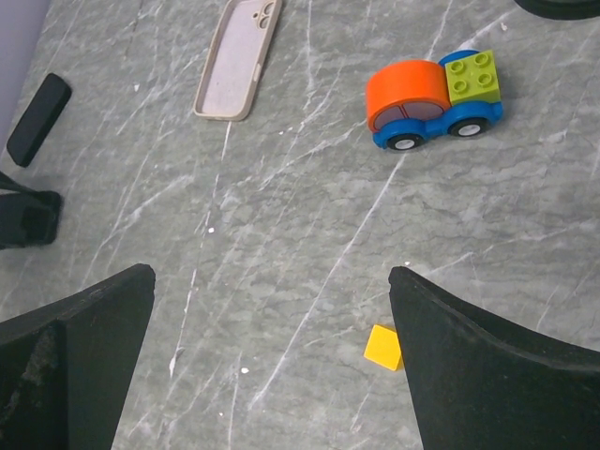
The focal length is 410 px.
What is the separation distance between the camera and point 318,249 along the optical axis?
1.169ft

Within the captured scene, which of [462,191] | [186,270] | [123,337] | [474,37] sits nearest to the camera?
[123,337]

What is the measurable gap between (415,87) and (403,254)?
0.124 meters

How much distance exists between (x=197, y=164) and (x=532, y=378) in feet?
1.390

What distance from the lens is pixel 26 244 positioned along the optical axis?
1.785 ft

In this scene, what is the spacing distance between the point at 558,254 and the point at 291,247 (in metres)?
0.203

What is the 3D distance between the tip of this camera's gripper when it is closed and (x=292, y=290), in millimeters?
214

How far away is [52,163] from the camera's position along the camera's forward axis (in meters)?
0.593

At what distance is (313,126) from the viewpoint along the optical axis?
38.8 cm

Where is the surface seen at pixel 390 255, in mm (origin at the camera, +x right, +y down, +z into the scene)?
(71, 24, 325)

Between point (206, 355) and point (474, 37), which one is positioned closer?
point (474, 37)

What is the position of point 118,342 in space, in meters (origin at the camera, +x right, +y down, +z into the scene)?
(-0.053, 0.035, 0.117)

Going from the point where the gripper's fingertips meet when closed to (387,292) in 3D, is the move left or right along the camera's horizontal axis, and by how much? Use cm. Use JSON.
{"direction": "right", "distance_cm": 7.9}

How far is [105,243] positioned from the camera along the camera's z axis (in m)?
0.494

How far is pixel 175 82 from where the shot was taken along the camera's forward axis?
499 millimetres

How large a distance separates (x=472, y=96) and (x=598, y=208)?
0.361 ft

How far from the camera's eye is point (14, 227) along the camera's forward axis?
53.7 centimetres

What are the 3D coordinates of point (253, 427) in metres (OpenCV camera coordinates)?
(-0.040, 0.173, 0.346)

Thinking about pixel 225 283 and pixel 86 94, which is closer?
pixel 225 283

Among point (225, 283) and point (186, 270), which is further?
point (186, 270)

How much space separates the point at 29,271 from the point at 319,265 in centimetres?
45.2

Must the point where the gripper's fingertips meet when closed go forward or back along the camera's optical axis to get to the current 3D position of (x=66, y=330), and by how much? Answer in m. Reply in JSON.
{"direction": "back", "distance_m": 0.059}

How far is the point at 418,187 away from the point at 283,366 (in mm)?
186

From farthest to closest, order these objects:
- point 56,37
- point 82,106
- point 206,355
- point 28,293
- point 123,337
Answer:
point 56,37 → point 82,106 → point 28,293 → point 206,355 → point 123,337

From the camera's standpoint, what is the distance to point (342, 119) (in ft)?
1.229

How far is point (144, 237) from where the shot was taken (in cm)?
46.3

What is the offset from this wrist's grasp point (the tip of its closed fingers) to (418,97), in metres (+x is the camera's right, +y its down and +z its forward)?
(0.095, -0.108, 0.141)
